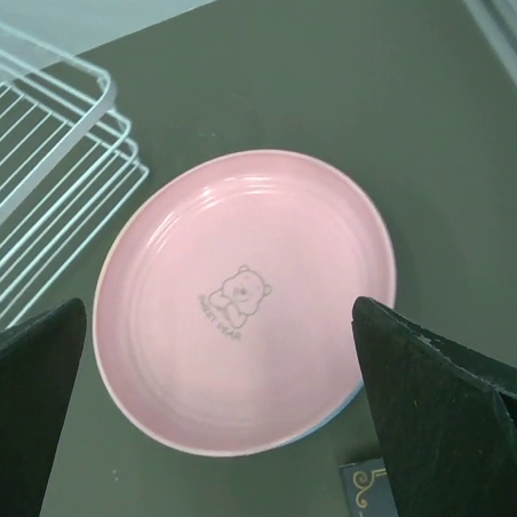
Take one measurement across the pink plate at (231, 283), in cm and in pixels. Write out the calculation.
Physical size ≈ 19.9 cm
Edges: (183, 450), (298, 155)
Apparent size = √((298 − 183)² + (450 − 155)²) = 317 px
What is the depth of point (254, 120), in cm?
40.3
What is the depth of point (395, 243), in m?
0.314
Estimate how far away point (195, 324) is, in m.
0.313
